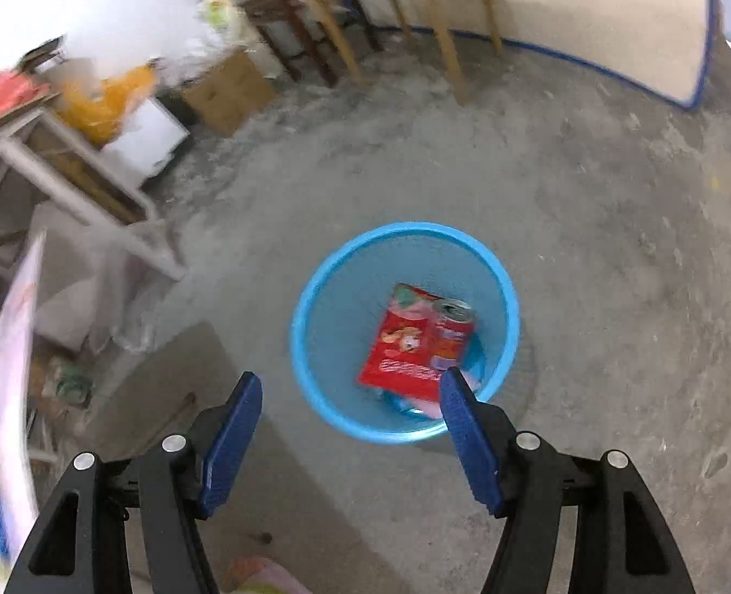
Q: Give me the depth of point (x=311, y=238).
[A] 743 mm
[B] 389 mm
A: [A] 743 mm
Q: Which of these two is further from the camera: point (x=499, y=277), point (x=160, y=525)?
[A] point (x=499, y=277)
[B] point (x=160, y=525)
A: [A] point (x=499, y=277)
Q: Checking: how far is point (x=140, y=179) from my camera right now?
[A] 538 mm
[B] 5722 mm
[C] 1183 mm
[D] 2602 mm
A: [C] 1183 mm
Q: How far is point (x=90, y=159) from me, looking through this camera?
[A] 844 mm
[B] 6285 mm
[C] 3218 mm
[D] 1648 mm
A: [A] 844 mm
